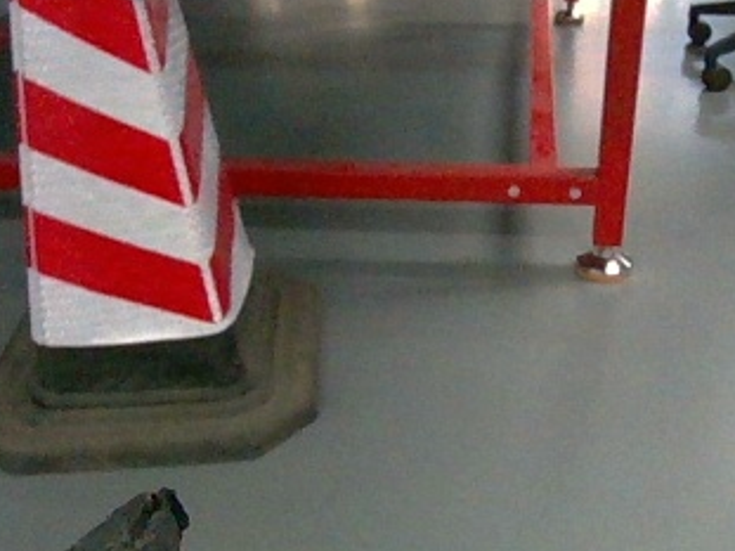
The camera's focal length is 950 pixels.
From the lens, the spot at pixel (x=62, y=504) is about 37.7 in away.
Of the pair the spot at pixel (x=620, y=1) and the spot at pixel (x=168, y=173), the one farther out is the spot at pixel (x=620, y=1).
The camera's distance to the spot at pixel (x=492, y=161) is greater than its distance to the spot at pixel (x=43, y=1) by 30.0 in.
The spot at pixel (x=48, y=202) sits 37.9 in from the camera.
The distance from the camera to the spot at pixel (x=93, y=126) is 36.8 in.
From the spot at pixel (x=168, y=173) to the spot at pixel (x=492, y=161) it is 32.4 in.
